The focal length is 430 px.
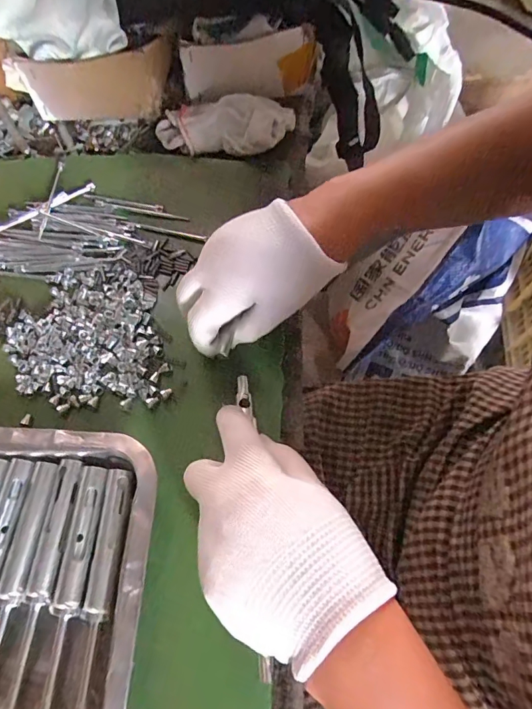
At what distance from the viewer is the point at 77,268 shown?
35.2 cm

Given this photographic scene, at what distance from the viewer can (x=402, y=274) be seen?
0.533m

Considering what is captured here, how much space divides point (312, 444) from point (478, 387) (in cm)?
15.7

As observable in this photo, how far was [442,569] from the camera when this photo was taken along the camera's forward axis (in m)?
0.332

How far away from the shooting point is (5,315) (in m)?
0.337

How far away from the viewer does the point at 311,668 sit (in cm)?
19.3

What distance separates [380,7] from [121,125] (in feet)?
0.834

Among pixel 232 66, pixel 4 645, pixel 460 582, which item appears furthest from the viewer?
pixel 232 66

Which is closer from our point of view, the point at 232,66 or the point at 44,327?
the point at 44,327

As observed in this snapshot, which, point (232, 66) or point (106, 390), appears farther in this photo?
point (232, 66)

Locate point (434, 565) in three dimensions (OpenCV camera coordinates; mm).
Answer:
(125, 160, 337)

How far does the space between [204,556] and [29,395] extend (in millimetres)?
192

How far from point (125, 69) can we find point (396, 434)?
42.1 centimetres

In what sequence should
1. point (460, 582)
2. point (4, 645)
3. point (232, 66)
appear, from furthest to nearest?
point (232, 66) → point (460, 582) → point (4, 645)

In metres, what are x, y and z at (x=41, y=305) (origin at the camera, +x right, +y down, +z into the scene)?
(-0.190, -0.041, 0.342)

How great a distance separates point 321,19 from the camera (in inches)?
15.28

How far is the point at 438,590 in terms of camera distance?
329mm

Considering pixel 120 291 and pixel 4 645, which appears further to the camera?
pixel 120 291

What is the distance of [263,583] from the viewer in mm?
202

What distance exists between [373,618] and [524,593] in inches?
3.26

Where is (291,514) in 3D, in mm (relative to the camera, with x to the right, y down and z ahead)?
(11, 79, 212)

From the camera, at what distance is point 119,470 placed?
10.89 inches

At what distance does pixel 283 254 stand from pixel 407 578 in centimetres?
27.3
